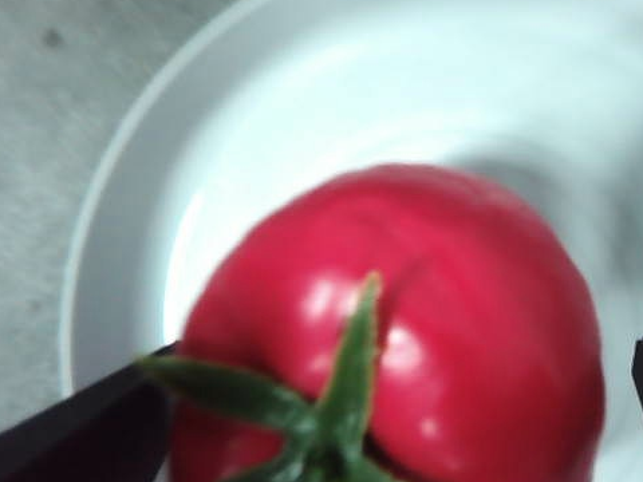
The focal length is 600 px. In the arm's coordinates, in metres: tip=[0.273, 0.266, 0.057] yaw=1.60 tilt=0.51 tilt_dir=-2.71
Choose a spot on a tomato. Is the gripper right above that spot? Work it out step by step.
Tomato: pixel (488, 417)
Spot straight below the gripper: (416, 358)
Offset right in the image ≈ 0.018 m
Offset up in the image ≈ -0.002 m
Image right, in the arm's axes = (cos(yaw), sin(yaw)) = (cos(1.60), sin(1.60)) = (-0.029, 1.000)
Image up, in the arm's axes = (-sin(yaw), cos(yaw)) = (-1.000, -0.029)
Move = offset right × image right + offset up × image up = 0.018 × (-0.029, 1.000) + (-0.002) × (-1.000, -0.029) = (0.001, 0.018) m
New position = tip + move = (0.273, 0.266) + (0.001, 0.018) = (0.274, 0.284) m
Distance to move = √(0.001² + 0.018²) = 0.018 m
Lined up (within 0.02 m)? 0.018 < 0.02, so yes
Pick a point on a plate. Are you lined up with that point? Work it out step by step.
Plate: pixel (551, 64)
Spot straight below the gripper: (416, 358)
Offset right in the image ≈ 0.029 m
Offset up in the image ≈ 0.067 m
Image right, in the arm's axes = (cos(yaw), sin(yaw)) = (cos(1.60), sin(1.60)) = (-0.029, 1.000)
Image up, in the arm's axes = (-sin(yaw), cos(yaw)) = (-1.000, -0.029)
Move = offset right × image right + offset up × image up = 0.029 × (-0.029, 1.000) + 0.067 × (-1.000, -0.029) = (-0.068, 0.027) m
New position = tip + move = (0.273, 0.266) + (-0.068, 0.027) = (0.205, 0.293) m
Distance to move = √((-0.068)² + 0.027²) = 0.073 m
Lined up (within 0.02 m)? 0.073 ≥ 0.02, so no
